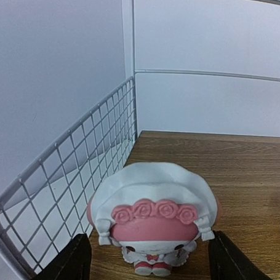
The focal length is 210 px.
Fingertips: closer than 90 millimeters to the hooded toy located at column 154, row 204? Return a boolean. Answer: True
